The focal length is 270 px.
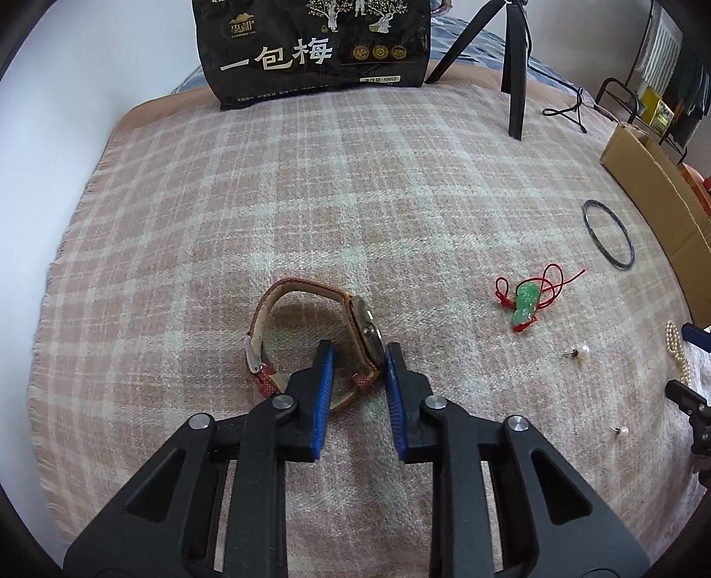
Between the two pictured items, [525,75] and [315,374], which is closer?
[315,374]

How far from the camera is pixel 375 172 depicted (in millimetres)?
171

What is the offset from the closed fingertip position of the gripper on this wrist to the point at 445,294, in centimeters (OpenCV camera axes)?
(4.5, -2.8, 0.2)

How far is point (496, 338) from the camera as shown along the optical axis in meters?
0.12

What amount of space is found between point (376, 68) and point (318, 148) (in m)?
0.13

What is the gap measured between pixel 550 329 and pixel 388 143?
168mm

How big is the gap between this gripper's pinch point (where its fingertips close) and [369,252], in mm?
51

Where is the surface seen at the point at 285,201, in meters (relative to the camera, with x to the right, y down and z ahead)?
(-0.043, -0.048, 0.158)

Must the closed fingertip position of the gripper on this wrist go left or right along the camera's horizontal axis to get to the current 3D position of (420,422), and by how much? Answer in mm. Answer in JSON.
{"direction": "right", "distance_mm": 19}

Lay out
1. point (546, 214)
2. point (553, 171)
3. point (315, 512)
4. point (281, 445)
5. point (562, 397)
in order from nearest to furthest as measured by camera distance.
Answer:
point (281, 445) → point (315, 512) → point (562, 397) → point (546, 214) → point (553, 171)

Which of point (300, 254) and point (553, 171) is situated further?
point (553, 171)

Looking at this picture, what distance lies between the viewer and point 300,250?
14.2cm

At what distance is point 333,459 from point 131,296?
0.481 ft

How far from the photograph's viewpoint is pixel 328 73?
0.21m

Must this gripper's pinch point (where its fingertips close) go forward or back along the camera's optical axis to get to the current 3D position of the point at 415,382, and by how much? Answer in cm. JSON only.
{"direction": "back", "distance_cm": 4.3}

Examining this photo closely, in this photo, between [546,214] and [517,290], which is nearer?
[517,290]

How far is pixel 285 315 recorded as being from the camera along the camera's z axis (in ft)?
0.41

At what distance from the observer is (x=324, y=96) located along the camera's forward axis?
228mm

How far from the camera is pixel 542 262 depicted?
5.58 inches

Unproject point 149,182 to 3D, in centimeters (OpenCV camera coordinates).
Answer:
(-17.7, -8.4, 17.4)

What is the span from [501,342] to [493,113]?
9.80 inches

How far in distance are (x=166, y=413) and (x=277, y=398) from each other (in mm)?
77

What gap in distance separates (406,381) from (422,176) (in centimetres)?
13.6

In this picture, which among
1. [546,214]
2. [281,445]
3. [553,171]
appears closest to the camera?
[281,445]

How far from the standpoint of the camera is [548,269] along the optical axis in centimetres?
13.9

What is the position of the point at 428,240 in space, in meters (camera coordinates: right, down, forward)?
(0.039, -0.022, 0.146)

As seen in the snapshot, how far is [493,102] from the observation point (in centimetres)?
24.3
